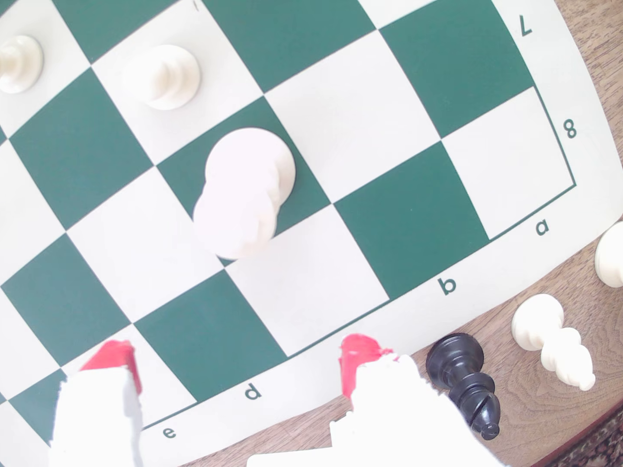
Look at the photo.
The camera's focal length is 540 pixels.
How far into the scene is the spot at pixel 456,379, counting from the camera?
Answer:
0.15 m
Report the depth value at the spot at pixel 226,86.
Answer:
0.14 m
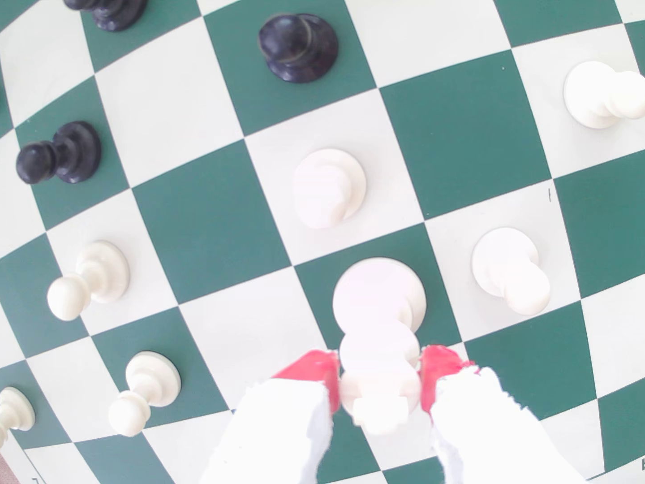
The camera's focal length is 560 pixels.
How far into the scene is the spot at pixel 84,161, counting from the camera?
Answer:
0.14 m
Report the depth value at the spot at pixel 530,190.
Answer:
0.14 m
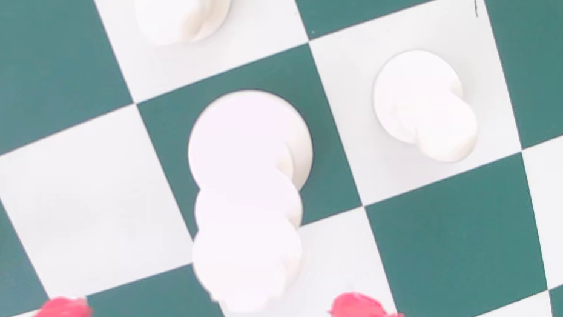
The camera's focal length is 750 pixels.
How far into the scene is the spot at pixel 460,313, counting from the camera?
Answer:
0.17 m
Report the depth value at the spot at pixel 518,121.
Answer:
0.15 m
